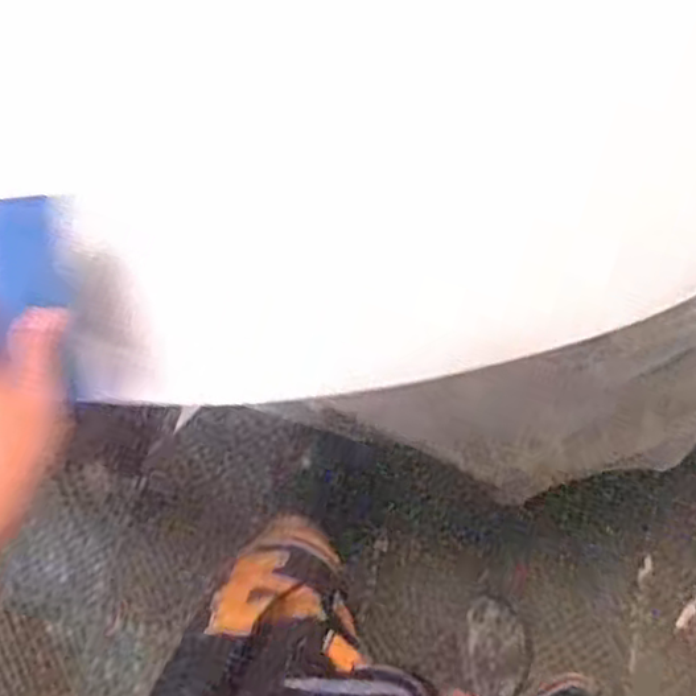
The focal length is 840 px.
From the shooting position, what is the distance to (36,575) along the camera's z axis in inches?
53.30

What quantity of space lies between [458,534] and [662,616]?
12.51 inches

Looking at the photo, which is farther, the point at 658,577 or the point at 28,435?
the point at 658,577

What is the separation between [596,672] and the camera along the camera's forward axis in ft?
4.11

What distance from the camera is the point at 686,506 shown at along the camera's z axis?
127.0 cm

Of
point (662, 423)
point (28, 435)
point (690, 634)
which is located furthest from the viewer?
point (690, 634)

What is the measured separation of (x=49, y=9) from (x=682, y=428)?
86.8cm

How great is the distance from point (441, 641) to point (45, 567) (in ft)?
1.96

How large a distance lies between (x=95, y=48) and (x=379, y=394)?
0.59m

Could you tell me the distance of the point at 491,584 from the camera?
1.29 metres

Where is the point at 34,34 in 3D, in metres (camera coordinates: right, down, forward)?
(-0.371, -0.377, 1.007)

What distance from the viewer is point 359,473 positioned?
4.451 ft

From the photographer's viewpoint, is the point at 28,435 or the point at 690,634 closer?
the point at 28,435

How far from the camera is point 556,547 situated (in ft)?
4.19

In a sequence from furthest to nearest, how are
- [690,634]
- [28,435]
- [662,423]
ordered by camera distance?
[690,634]
[662,423]
[28,435]

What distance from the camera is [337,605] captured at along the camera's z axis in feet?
2.56

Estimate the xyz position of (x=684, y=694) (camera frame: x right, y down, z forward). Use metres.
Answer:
(0.487, 0.489, 1.242)

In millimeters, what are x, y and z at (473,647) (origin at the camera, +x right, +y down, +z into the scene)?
(189, 428, 1282)

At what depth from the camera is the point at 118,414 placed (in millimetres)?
1369

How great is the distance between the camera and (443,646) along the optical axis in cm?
129.9

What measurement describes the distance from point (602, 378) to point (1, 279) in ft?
1.67
